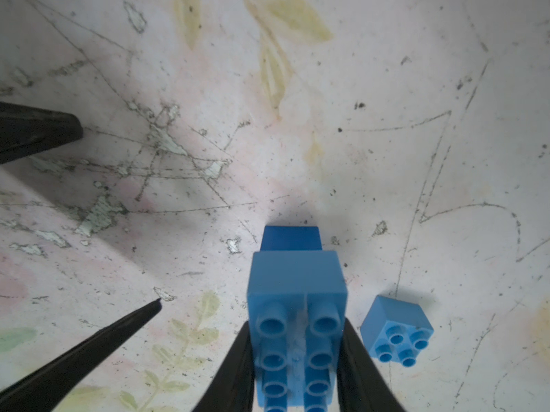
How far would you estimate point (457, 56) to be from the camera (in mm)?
96

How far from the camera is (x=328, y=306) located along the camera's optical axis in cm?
7.1

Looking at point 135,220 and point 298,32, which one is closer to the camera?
point 298,32

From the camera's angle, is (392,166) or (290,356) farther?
(392,166)

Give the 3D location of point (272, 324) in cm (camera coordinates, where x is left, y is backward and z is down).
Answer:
(0.0, -7.4, 3.5)

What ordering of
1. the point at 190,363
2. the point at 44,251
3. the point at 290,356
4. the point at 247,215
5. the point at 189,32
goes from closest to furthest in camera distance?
the point at 290,356, the point at 189,32, the point at 247,215, the point at 44,251, the point at 190,363

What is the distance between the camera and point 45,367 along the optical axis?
0.283ft

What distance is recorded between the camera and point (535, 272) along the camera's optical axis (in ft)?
0.448

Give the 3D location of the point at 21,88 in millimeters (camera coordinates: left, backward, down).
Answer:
(119, -117, -52)

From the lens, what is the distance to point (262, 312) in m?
0.072

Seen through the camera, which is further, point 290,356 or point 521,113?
point 521,113

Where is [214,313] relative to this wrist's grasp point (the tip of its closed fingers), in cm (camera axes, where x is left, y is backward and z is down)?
(5.0, -7.2, 2.1)

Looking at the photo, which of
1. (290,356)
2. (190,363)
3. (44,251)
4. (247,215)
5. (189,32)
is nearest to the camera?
(290,356)

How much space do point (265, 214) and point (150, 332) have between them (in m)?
0.129

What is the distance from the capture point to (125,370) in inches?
7.85

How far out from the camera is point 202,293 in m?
0.161

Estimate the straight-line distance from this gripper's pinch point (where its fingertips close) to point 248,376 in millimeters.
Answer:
25

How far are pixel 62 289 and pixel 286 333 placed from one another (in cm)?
17.2

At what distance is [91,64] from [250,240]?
0.109 m

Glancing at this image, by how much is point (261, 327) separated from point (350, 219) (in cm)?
8.1

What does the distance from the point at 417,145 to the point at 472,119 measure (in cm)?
2.7

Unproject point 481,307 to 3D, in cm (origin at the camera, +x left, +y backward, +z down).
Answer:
(-14.3, -15.1, 6.6)

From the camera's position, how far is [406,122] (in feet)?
0.356

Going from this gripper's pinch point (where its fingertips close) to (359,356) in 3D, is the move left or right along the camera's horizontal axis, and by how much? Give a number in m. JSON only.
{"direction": "right", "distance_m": 0.019}

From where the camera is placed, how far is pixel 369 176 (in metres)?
0.121

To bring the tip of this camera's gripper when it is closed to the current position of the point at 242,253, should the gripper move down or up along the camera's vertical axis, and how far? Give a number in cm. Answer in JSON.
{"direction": "up", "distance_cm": 2.1}

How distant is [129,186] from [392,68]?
0.145m
